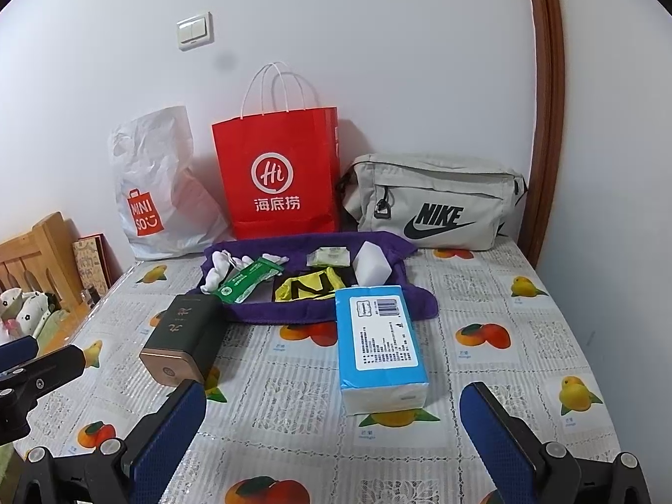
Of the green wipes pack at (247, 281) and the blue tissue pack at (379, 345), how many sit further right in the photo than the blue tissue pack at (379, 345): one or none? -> none
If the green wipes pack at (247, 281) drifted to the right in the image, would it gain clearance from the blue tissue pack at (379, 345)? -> no
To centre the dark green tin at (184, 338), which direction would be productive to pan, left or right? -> left
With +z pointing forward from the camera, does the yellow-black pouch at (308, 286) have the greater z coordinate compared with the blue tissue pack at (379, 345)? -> yes
